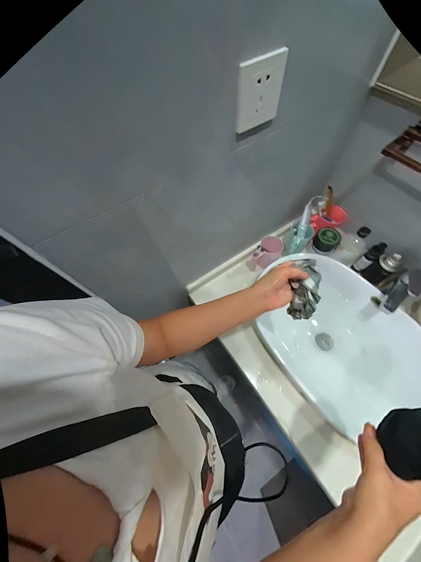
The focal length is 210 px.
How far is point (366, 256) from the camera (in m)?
0.655
